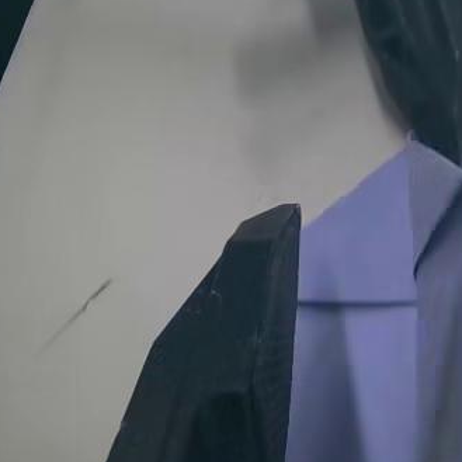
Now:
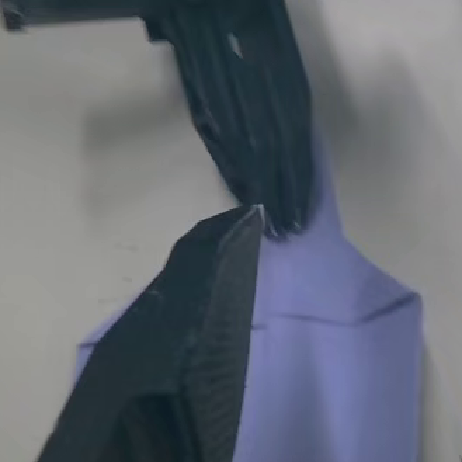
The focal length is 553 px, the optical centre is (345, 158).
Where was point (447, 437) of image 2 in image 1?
out of view
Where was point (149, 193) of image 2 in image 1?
[313, 129]
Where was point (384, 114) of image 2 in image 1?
out of view
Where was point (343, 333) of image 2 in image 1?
out of view
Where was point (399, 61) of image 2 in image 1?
out of view
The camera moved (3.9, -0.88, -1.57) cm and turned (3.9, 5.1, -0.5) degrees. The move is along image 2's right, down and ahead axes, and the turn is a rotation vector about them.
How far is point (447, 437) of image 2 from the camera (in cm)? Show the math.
Match in image 1: out of view, so can't triangulate
Depth ≈ 13.6 cm
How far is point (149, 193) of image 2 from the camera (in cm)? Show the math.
Match in image 1: (313, 129)
Lens distortion: small
With the camera's turn undone = (313, 129) rotated by (-3.9, -5.1, 0.5) degrees = (263, 166)
Shift in x = 263 - 149 = 114 px
Pixels from centre = 263 - 345 = -82 px
Depth = (focal length · move right - pixels from centre · move ahead) / shift = (553 · 3.9 - (-82) · (-1.57)) / 114 = (2156.7 - 128.74) / 114 = 2027.96 / 114 = 17.8 cm
